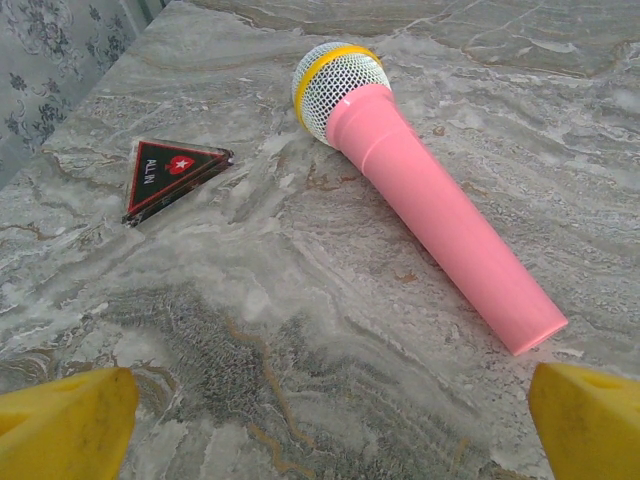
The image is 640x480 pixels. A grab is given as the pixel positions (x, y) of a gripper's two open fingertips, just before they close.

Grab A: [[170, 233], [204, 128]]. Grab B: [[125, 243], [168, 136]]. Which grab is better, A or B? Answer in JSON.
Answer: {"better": "B", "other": "slips"}

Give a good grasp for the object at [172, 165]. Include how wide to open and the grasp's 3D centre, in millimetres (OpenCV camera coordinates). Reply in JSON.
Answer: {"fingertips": [[123, 174], [251, 160]], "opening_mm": 78, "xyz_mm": [-81, -43, 228]}

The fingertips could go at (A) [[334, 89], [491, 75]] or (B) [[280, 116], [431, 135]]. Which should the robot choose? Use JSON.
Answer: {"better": "B", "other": "finger_hits_object"}

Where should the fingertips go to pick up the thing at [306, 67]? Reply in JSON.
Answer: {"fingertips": [[332, 198], [433, 131]]}

